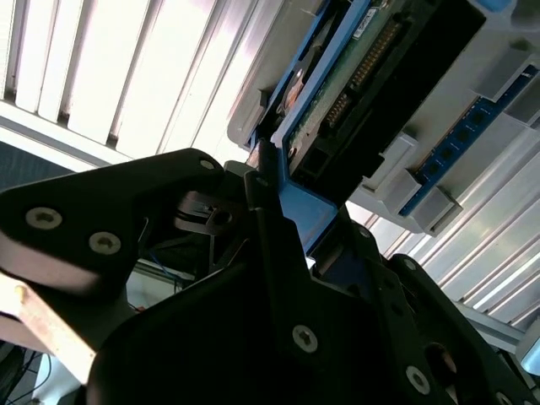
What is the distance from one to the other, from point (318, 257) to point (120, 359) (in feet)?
0.29

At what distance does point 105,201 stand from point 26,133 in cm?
25.9

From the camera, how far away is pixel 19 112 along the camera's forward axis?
0.862 ft

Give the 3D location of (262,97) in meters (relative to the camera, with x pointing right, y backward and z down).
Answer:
(-0.005, -0.246, -0.076)

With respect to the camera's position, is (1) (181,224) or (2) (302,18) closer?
(1) (181,224)

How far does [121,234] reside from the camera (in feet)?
0.23

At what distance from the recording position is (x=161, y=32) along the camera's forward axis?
0.23 meters

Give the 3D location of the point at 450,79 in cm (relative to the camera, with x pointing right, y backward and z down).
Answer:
(13.4, -24.5, -8.9)

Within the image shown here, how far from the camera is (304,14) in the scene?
22.3 cm

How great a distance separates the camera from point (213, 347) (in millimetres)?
62

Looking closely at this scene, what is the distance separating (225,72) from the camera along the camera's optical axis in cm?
24.8

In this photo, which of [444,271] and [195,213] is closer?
[195,213]

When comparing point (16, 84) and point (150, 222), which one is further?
point (16, 84)

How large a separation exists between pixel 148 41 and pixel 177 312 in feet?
0.75

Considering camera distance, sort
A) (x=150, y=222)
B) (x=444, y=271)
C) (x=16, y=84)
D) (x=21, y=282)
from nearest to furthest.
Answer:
(x=21, y=282)
(x=150, y=222)
(x=16, y=84)
(x=444, y=271)

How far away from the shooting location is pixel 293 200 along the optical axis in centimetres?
12.2

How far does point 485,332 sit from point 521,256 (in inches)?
4.64

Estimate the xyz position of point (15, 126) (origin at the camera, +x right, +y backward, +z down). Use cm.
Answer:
(-20.7, -26.9, -6.1)

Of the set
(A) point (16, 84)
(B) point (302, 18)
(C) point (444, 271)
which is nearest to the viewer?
(B) point (302, 18)

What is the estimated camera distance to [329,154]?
116 mm

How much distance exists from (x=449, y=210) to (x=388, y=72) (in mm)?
216

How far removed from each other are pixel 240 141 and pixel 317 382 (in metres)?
0.23

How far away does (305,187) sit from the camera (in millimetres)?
122
